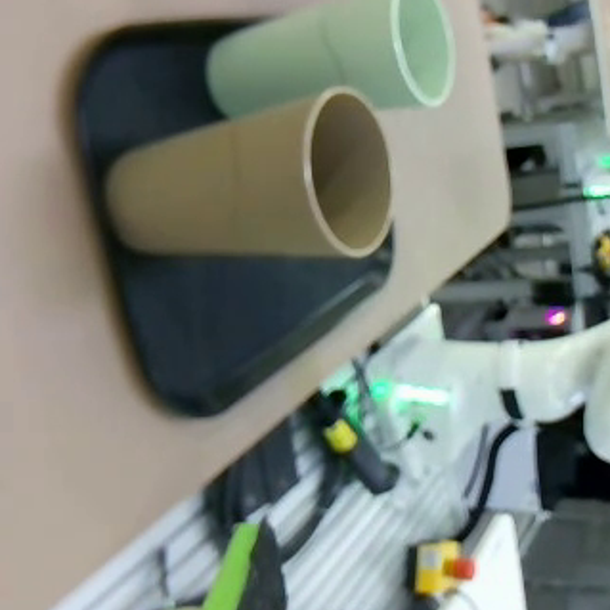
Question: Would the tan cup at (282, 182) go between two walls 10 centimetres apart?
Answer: Yes

